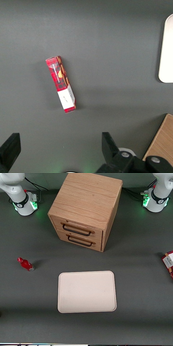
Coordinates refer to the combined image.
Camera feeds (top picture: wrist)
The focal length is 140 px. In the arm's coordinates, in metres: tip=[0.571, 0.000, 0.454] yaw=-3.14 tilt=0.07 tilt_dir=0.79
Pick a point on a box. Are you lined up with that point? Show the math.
Box: at (61, 84)
Going straight down, the gripper lands at: (71, 78)
Offset right in the picture ~ -0.034 m
Offset up in the picture ~ -0.009 m
Picture right, in the arm's axes = (cos(yaw), sin(yaw)) = (cos(-3.14), sin(-3.14)) = (-1.000, -0.002)
Picture up, in the arm's axes = (-sin(yaw), cos(yaw)) = (0.002, -1.000)
Move = offset right * picture right + offset up * picture up = -0.034 * (-1.000, -0.002) + (-0.009) * (0.002, -1.000) = (0.034, 0.009) m
Target = tip + move = (0.571, 0.000) + (0.034, 0.009) = (0.605, 0.009) m
Length of the move = sqrt(0.034**2 + 0.009**2) = 0.035 m
Lined up (within 0.02 m)? 0.035 >= 0.02, so no
